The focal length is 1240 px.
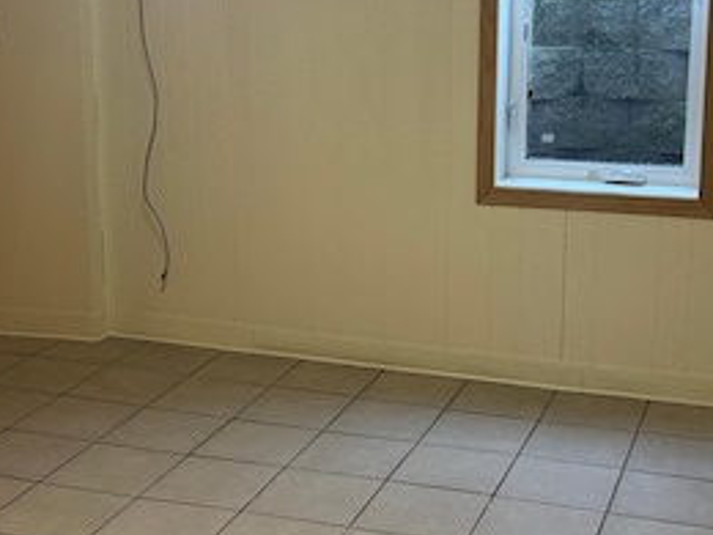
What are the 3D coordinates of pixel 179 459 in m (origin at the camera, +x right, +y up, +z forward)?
(-0.51, -0.56, 3.64)

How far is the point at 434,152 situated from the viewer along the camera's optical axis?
4.16m

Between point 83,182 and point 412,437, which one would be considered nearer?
point 412,437

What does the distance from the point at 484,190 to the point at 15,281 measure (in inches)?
72.9

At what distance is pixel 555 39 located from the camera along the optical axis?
407 centimetres

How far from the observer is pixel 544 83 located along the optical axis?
162 inches

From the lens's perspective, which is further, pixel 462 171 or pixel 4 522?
pixel 462 171

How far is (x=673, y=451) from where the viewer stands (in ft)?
12.1

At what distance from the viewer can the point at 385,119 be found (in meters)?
4.19

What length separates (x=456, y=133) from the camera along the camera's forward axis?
13.5ft

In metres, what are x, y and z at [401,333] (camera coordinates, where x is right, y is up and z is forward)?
(0.16, -0.23, 4.38)

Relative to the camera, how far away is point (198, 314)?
15.2ft

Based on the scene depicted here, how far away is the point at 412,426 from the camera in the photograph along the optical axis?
389cm

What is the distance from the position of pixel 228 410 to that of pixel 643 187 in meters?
1.53

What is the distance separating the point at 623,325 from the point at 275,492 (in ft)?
4.45

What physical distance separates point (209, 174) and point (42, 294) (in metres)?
0.82

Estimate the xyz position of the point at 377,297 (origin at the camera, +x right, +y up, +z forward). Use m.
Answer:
(0.07, -0.10, 4.37)

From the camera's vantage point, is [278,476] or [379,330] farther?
[379,330]

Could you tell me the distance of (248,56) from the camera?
4308mm

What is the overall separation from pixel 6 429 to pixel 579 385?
187 centimetres

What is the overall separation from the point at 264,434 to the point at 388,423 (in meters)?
0.39
